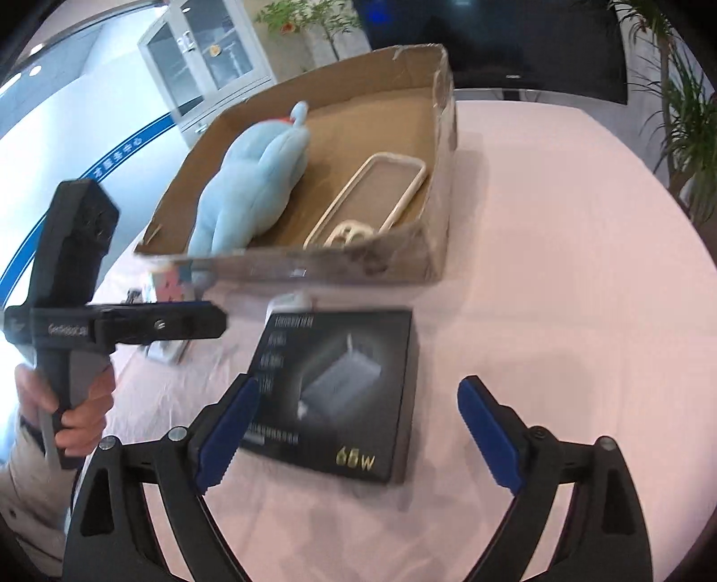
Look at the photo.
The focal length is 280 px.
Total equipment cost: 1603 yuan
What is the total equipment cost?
The total equipment cost is 1603 yuan.
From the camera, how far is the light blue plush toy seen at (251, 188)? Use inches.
9.4in
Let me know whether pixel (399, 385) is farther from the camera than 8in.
nope
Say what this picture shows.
A gripper with blue pads reaches over a pale pink table that holds a black box and an open cardboard box with a few items inside.
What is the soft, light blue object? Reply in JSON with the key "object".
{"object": "plush toy"}
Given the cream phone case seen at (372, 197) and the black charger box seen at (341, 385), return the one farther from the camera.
the cream phone case
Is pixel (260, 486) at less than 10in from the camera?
yep
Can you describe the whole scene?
A table with a pale pink cover holds an open cardboard box with a plush toy and a phone case in it, and a black box sits in front. A hand on the left holds a black device, and the gripper's two jaws come in from the bottom. Behind the table are a dark screen, a cabinet with glass doors and some green plants.
